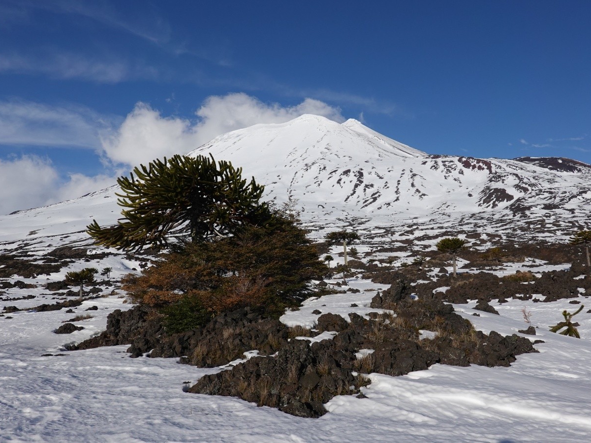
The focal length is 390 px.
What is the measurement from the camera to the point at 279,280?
13.4 m

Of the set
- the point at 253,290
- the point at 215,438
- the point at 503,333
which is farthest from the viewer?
the point at 253,290

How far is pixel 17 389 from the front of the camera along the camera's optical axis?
6328mm

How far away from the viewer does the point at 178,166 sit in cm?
1353

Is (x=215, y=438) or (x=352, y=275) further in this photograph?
(x=352, y=275)

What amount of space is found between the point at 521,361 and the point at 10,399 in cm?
866

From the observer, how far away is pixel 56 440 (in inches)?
175

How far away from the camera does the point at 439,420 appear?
482 cm

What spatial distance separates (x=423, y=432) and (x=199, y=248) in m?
10.1

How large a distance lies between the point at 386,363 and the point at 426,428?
2.17 m

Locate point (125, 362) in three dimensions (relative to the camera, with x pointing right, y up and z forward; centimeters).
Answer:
(-351, -294, 845)

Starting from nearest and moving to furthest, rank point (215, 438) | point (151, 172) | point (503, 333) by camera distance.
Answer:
point (215, 438) → point (503, 333) → point (151, 172)

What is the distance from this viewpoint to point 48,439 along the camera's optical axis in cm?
445

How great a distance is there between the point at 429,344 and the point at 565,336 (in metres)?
5.11

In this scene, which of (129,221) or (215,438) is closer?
(215,438)

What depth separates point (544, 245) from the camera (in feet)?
154

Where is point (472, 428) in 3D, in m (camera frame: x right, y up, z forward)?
(2.10, -2.47, 4.52)

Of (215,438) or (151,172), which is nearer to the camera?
(215,438)

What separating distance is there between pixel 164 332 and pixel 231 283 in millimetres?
2425

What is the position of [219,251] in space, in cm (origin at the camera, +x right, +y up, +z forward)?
(-243, -96, 1289)

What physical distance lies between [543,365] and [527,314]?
29.8 feet

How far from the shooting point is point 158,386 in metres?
6.61

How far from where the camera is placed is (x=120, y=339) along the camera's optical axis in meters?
11.2
